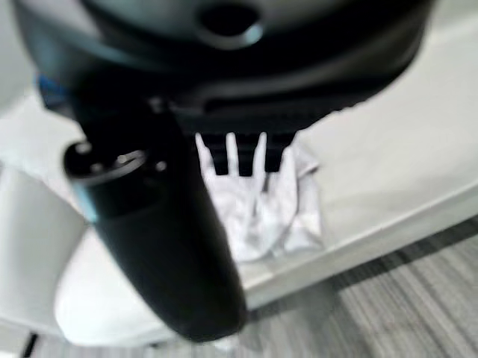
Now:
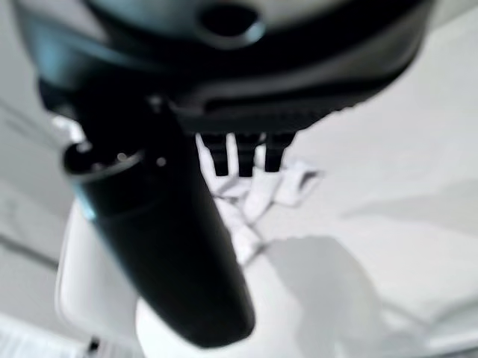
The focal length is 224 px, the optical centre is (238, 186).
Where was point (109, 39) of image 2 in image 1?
on the gripper
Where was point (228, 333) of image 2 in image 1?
on the gripper
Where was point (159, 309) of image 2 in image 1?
on the gripper
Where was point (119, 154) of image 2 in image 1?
on the gripper
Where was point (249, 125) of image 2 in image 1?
on the gripper
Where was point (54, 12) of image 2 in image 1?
on the gripper
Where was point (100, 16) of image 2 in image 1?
on the gripper
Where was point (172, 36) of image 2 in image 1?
on the gripper
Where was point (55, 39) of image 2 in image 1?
on the gripper
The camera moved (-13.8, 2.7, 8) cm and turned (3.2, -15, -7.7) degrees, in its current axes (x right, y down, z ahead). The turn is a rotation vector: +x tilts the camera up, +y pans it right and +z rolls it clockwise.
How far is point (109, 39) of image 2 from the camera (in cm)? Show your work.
Match in image 1: it moves with the camera, so can't triangulate
Depth by eye ≈ 4.0 cm
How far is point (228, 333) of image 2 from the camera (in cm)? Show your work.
Match in image 1: it moves with the camera, so can't triangulate
Depth by eye ≈ 7.7 cm
